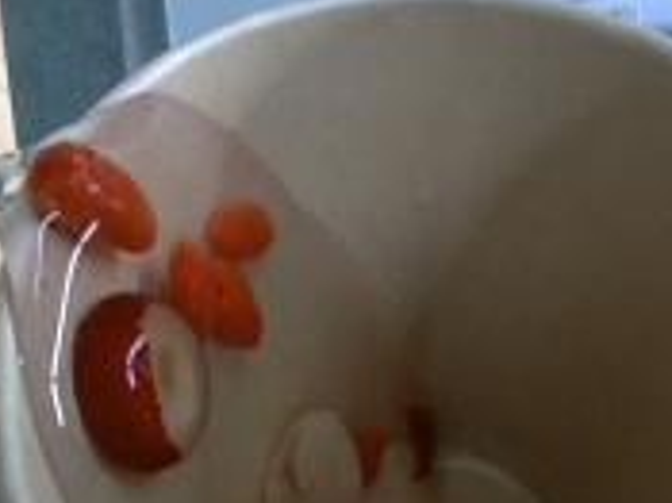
The point at (x=74, y=40) appears at a camera distance of 1.54 metres.
The distance of the point at (x=74, y=40) from the point at (x=140, y=21) is about 0.20 metres.
Going straight from the point at (x=163, y=1) to the point at (x=397, y=232) covers 1.70 metres.
The point at (x=447, y=143) is at a depth of 0.10 metres.
Looking at the point at (x=140, y=21) and the point at (x=63, y=90), the one further back is the point at (x=140, y=21).
The estimated depth of the point at (x=397, y=232) from the camera is 0.11 metres.
Seen from the camera, of the point at (x=547, y=94) and the point at (x=163, y=1) the further one is the point at (x=163, y=1).
